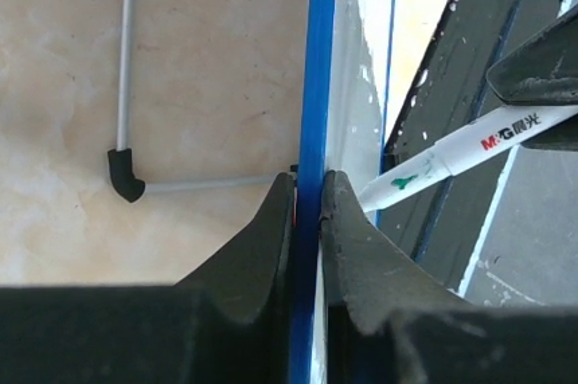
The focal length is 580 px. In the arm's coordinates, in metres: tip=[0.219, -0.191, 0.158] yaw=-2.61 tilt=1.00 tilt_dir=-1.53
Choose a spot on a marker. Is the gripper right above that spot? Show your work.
Marker: pixel (484, 141)
Spot straight below the gripper: (122, 145)
Error right in the image ≈ 0.034 m
Error up in the image ≈ 0.012 m
Image right, in the arm's axes = (cos(yaw), sin(yaw)) = (cos(-2.61), sin(-2.61)) = (-0.862, -0.507)
Image up, in the arm's axes = (-sin(yaw), cos(yaw)) = (0.507, -0.862)
Move = error right * image right + error up * image up = 0.034 * (-0.862, -0.507) + 0.012 * (0.507, -0.862) = (-0.023, -0.028) m
Goal = tip + move = (0.219, -0.191) + (-0.023, -0.028) = (0.196, -0.219) m
Distance to move = sqrt((-0.023)^2 + (-0.028)^2) = 0.036 m
Lined up (within 0.02 m)? 0.036 >= 0.02, so no
